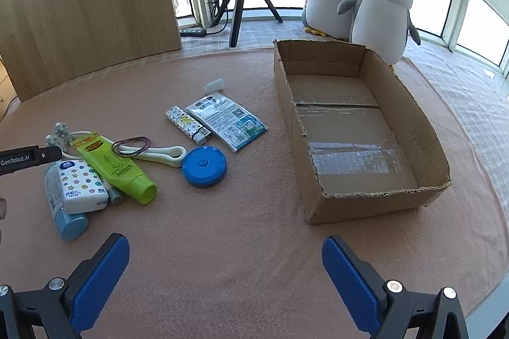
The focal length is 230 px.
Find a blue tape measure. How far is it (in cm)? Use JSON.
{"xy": [203, 165], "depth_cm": 24.9}
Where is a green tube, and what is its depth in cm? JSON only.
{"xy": [119, 170], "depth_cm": 24.6}
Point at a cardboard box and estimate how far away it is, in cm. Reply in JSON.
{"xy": [369, 154], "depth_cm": 24.1}
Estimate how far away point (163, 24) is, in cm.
39.9
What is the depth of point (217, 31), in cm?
47.3
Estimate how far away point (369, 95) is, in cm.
29.6
